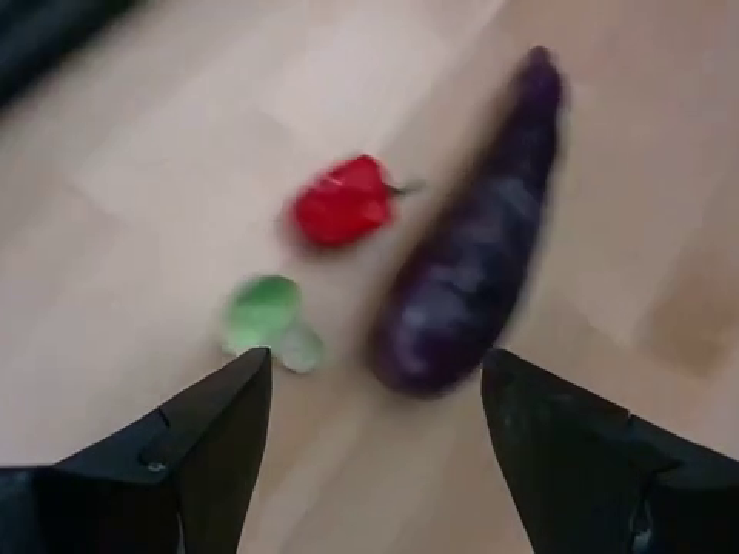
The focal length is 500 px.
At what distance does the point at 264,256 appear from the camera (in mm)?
175

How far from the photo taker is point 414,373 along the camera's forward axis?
158 millimetres

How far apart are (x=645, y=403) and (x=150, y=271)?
21.2 centimetres

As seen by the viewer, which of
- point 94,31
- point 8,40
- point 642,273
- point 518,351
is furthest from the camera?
point 642,273

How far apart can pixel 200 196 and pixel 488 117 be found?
12.7 centimetres

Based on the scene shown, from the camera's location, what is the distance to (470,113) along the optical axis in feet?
0.710

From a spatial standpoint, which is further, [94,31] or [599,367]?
[599,367]

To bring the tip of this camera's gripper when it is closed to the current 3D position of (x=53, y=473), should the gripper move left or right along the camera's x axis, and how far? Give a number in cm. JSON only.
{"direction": "left", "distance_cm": 2.6}

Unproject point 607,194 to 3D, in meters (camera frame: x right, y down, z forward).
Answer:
(0.109, -0.038, 0.236)

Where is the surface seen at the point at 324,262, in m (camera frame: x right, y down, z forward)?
(-0.017, -0.005, 0.183)

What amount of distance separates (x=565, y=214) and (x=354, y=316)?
0.109 metres

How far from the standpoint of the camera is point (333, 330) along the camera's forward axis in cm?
18.0

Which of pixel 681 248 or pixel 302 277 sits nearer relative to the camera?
pixel 302 277

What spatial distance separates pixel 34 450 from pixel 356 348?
10.7 cm

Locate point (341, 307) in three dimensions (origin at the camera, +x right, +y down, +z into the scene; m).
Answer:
(-0.011, 0.011, 0.183)

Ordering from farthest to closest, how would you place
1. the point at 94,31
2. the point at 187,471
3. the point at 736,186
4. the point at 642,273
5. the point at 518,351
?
the point at 736,186 > the point at 642,273 > the point at 518,351 > the point at 94,31 > the point at 187,471

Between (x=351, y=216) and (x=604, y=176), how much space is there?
0.136 metres

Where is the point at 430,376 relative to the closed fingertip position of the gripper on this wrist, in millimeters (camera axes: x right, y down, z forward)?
(16, 11, 49)

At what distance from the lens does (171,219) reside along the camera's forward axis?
16.6 cm

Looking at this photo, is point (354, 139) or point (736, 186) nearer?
point (354, 139)

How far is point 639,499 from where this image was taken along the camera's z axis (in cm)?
6.1

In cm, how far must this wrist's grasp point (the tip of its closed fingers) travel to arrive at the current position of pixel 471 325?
5.7

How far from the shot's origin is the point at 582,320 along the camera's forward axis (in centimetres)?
22.0

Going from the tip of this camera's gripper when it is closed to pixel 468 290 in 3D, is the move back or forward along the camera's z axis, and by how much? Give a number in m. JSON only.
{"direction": "forward", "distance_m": 0.050}

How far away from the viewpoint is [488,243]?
6.49 inches

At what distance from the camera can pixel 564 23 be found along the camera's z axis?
0.799 feet

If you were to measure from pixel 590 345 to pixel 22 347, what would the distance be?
21.4cm
